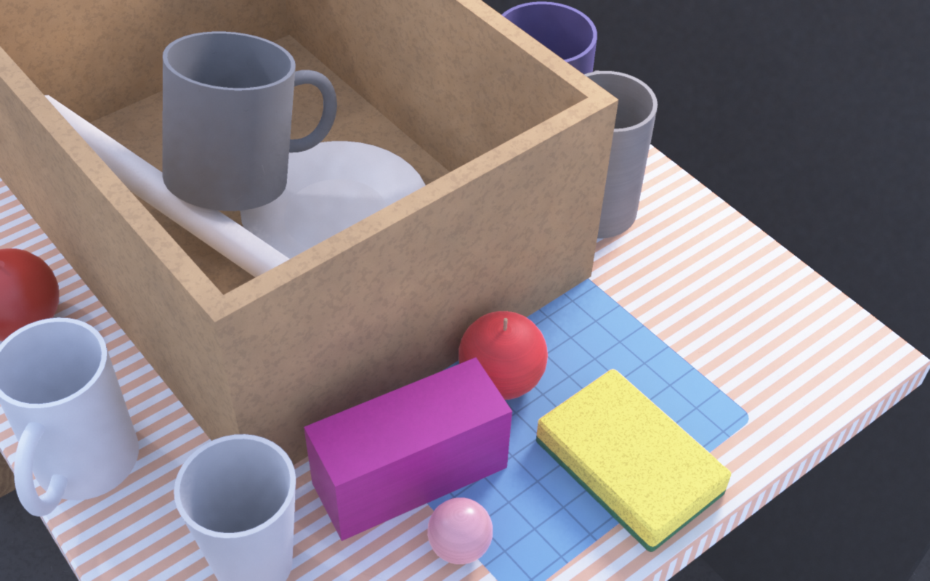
[request] I want to know how far the mug at (70,428) is from the camera. Give it in mm. A rough figure will do.
[reply] Close to 683 mm.
[request] What distance separates the ball at (460,531) from the camera? Give it in mm. A rough figure will do.
[reply] About 686 mm from the camera.
[request] Please determine how far apart the surface at (524,162) and the ball at (460,531) are. Give it in mm. A rough figure will do.
[reply] ~228 mm
